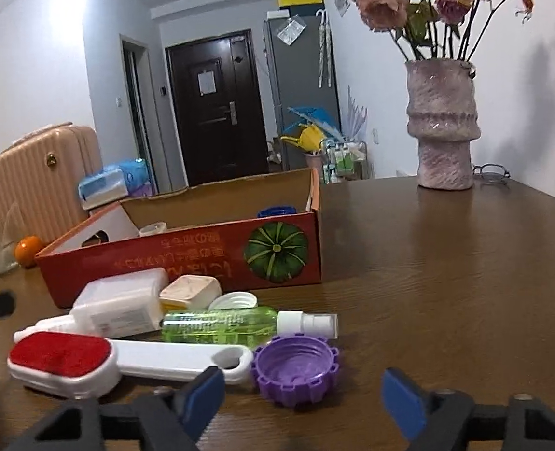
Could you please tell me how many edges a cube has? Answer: Twelve edges
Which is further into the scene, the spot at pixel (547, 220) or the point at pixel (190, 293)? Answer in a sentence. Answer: For the spot at pixel (547, 220) versus the point at pixel (190, 293), the deeper object is the spot at pixel (547, 220).
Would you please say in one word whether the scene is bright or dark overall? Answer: Bright
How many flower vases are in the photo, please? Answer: There is one flower vase.
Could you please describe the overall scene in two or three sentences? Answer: A dark brown table holds a red cardboard box with several small items in front of it, including a brush with a red pad, a clear green bottle and a purple cap. A vase of flowers stands further back on the table, and a peach-coloured suitcase is at the left. Behind them is a room with white walls and a dark door, and gripper fingers show at the bottom edge.
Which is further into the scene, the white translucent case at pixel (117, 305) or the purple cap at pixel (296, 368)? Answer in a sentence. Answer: Between the purple cap at pixel (296, 368) and the white translucent case at pixel (117, 305), the one that lies farther from the camera is the white translucent case.
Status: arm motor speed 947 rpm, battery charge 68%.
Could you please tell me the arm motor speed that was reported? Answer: 947 rpm
